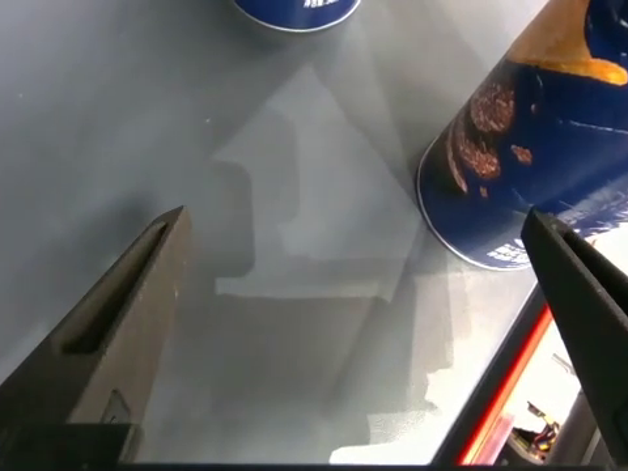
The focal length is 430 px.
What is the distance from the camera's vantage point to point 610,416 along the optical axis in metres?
0.086

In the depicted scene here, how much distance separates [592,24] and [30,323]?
17.6 centimetres

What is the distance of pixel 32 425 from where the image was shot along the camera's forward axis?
0.065 m

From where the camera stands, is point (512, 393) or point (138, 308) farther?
point (512, 393)

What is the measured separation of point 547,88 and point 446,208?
0.061 m

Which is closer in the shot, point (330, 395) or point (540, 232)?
point (540, 232)

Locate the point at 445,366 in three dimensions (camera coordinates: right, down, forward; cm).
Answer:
(4.8, 4.8, 15.4)

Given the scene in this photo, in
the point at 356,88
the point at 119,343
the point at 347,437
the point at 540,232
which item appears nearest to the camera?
the point at 119,343

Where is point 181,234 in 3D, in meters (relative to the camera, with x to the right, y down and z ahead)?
(-0.036, 0.000, 0.118)

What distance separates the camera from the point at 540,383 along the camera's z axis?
159 mm

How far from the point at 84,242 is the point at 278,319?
0.240 feet

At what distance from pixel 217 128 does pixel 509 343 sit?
14.0 cm

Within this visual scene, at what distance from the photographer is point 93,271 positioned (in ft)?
0.493

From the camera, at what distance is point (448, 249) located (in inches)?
6.48

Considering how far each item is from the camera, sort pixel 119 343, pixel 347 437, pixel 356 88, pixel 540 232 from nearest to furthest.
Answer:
1. pixel 119 343
2. pixel 540 232
3. pixel 347 437
4. pixel 356 88

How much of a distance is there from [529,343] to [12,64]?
0.742 feet

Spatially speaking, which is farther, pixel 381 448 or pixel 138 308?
pixel 381 448

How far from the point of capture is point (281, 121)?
6.85 inches

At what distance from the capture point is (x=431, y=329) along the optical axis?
156 mm

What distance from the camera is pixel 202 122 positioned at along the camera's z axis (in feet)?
0.559

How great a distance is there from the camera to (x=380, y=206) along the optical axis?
0.167 m

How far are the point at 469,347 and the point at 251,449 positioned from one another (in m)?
0.085

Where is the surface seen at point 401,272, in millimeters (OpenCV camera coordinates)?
(33, 14, 161)
